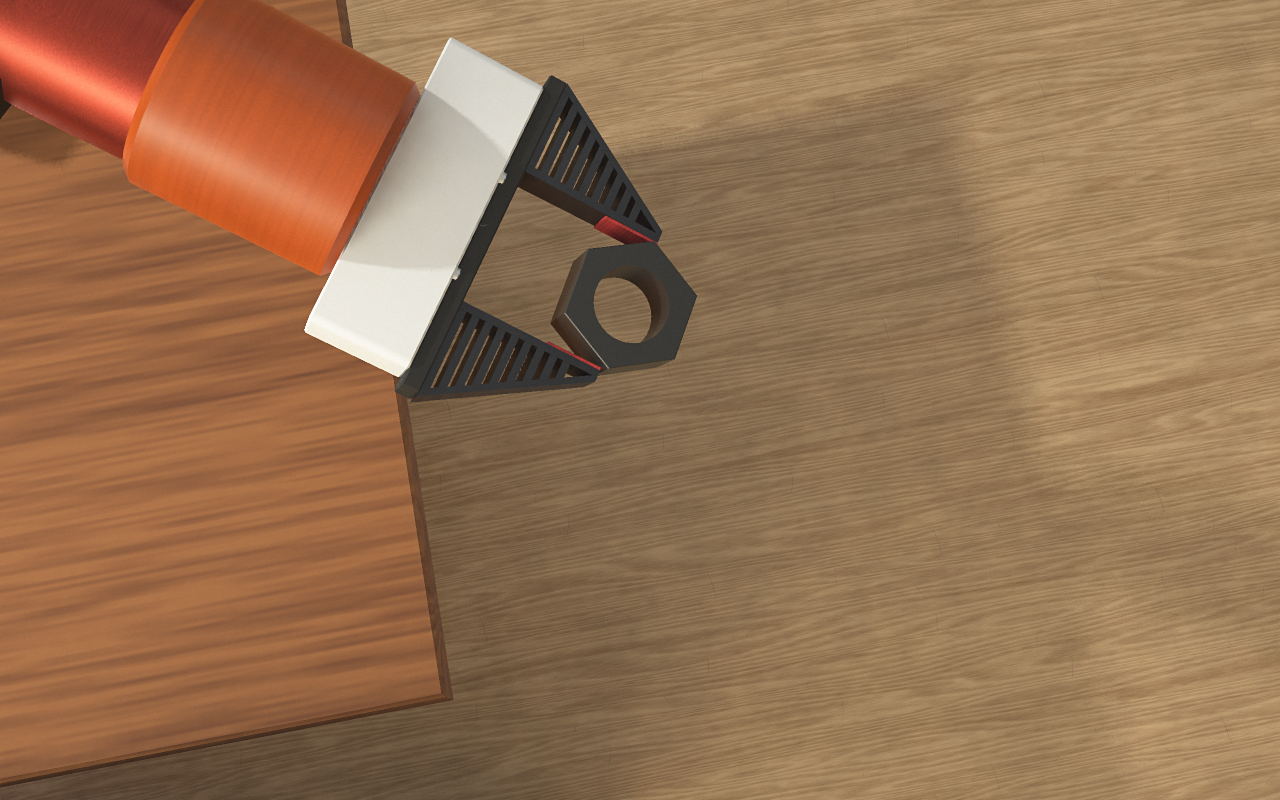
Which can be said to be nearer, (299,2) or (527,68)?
(299,2)

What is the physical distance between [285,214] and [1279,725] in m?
1.218

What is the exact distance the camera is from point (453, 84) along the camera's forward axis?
443 mm

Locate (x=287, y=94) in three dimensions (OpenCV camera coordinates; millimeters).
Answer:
(-100, -87, 408)

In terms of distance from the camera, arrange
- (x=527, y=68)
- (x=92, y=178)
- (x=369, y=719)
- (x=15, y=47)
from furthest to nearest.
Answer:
1. (x=527, y=68)
2. (x=369, y=719)
3. (x=92, y=178)
4. (x=15, y=47)

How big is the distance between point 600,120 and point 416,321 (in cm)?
110.9

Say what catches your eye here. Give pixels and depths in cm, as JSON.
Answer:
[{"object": "nut", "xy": [658, 291], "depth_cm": 46.4}]

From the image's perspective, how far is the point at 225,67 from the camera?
40.4 centimetres

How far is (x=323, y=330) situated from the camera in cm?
42.9

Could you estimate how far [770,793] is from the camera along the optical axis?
52.46 inches

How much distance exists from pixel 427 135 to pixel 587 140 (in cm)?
5.2

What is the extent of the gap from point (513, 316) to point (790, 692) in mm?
460

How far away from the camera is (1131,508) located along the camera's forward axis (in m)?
1.399

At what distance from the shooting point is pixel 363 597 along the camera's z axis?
70.6 cm

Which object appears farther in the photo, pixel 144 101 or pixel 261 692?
pixel 261 692

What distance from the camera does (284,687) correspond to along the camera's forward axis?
2.281 ft

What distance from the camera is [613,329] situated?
4.752 ft

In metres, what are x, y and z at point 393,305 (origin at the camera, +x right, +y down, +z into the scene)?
(-0.074, -0.028, 0.430)
